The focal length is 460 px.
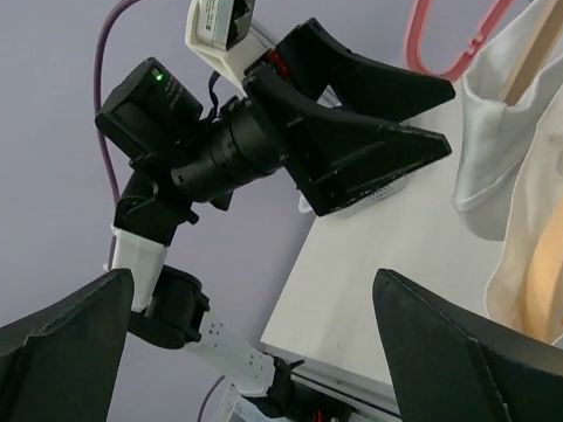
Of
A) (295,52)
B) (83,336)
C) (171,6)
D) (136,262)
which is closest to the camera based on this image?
(83,336)

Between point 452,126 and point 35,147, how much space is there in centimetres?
84.9

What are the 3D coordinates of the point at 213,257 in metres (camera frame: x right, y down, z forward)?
(-0.162, 0.112, 1.082)

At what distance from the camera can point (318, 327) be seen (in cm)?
95.2

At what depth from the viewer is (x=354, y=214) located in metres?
1.078

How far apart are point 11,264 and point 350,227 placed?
0.716 meters

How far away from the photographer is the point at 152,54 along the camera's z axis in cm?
104.8

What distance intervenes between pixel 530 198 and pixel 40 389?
22.6 cm

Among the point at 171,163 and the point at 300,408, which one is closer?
the point at 171,163

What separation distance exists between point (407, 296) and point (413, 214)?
2.696 ft

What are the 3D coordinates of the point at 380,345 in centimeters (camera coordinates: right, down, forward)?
(17.0, 23.1, 78.9)

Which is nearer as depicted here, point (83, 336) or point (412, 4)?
point (83, 336)

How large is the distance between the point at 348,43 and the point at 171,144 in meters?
0.876

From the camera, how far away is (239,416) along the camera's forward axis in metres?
0.996

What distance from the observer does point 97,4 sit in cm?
98.5

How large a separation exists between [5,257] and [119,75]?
1.495ft

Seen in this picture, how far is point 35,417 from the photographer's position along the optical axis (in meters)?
0.082

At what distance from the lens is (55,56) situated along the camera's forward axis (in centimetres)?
93.0

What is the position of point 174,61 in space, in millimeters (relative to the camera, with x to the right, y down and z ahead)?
(-252, -354, 1077)

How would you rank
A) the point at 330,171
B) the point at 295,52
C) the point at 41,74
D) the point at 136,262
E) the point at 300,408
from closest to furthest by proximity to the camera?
the point at 330,171 → the point at 295,52 → the point at 136,262 → the point at 300,408 → the point at 41,74

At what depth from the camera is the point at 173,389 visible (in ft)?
3.290

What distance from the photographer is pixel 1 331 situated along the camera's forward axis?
0.091 metres

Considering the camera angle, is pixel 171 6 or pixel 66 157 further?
pixel 171 6
